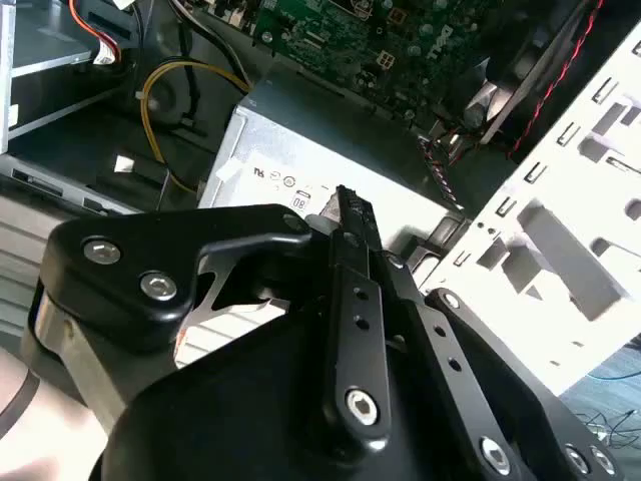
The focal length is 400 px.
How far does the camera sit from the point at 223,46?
31.0 cm

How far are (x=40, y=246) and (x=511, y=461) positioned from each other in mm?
265

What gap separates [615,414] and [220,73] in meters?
2.377

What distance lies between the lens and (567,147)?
188mm

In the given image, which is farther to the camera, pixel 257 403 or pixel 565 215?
pixel 565 215

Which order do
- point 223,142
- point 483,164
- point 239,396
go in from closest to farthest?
point 239,396 → point 223,142 → point 483,164

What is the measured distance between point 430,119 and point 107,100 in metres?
0.277

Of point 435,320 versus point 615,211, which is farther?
point 615,211

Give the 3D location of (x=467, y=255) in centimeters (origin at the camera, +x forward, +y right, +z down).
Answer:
(22.4, 8.4, 1.0)

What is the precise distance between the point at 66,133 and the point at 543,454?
0.325 m

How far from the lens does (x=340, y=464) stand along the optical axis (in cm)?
6.2

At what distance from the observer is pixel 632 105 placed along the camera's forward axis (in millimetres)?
320

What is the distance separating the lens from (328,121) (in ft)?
0.833

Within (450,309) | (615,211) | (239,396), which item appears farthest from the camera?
(615,211)

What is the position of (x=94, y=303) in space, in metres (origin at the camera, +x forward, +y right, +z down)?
(0.071, -0.040, 0.012)

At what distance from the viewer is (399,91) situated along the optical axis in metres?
0.328

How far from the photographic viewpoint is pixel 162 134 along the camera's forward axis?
356 millimetres

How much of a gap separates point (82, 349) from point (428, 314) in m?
0.077

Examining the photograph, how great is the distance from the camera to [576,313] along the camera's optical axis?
460 mm

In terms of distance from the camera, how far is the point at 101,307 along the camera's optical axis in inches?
2.78

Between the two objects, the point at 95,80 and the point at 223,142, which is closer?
the point at 223,142

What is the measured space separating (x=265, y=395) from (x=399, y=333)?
1.80 inches

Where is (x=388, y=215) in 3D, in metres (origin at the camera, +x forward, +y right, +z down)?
(0.228, 0.039, -0.012)
